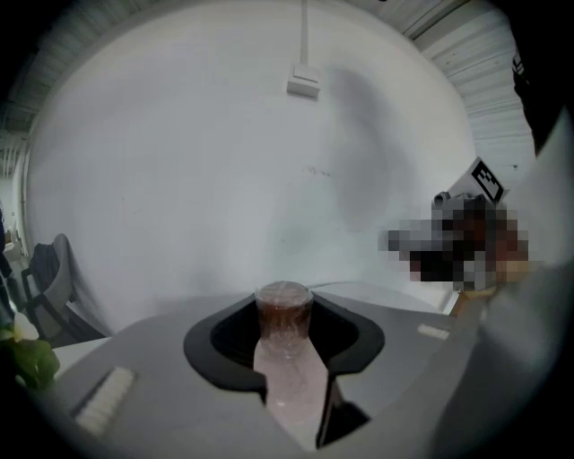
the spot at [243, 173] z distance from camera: 12 inches.
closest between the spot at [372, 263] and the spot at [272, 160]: The spot at [272, 160].
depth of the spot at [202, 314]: 14 inches.
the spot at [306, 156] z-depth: 13 inches.
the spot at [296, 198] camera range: 13 inches.
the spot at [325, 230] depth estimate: 14 inches.
